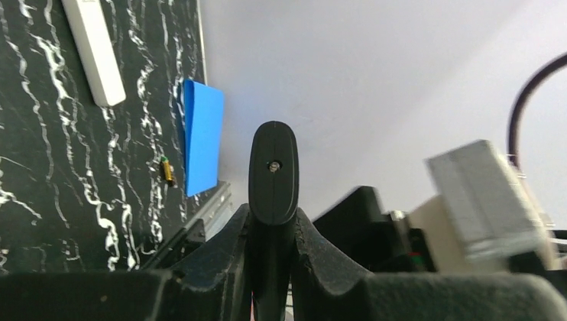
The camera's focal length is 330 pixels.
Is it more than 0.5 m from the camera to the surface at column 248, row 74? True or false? true
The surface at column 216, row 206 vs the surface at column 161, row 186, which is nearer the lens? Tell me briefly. I'd say the surface at column 161, row 186.
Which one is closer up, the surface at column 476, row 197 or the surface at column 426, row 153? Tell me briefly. the surface at column 476, row 197
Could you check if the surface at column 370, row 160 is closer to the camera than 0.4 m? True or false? false
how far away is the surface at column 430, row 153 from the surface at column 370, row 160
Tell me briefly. 0.133 m
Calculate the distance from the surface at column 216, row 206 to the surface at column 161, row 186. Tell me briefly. Around 0.265 m, point to point.
